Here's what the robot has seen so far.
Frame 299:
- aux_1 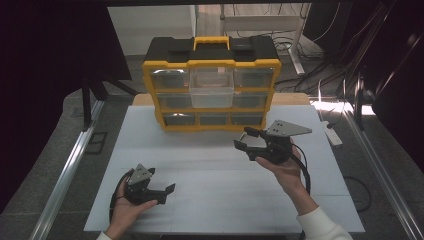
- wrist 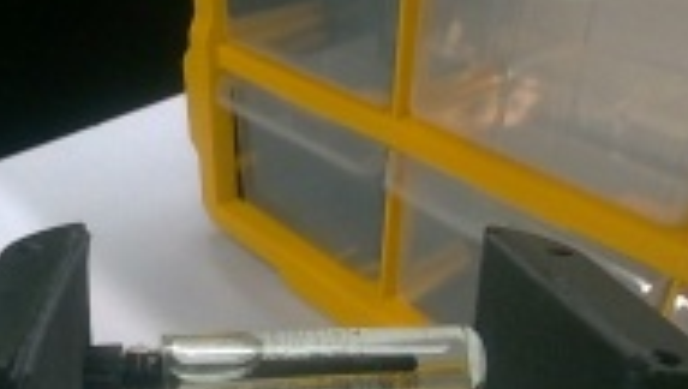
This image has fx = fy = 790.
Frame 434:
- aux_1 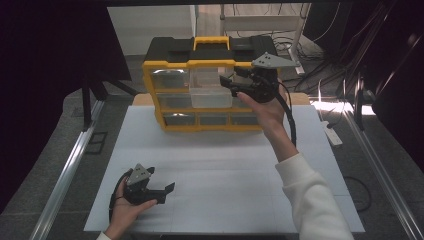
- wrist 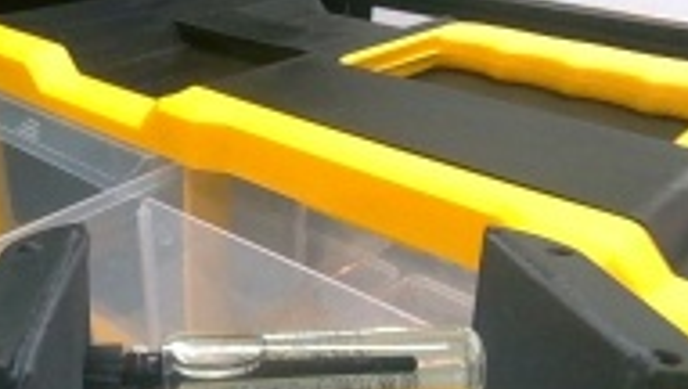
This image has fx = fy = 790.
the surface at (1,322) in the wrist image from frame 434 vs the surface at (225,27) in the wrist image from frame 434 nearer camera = surface at (1,322) in the wrist image from frame 434
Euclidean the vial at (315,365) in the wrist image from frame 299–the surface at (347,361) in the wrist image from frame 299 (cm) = 0.3
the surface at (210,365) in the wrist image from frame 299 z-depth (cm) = 8.2
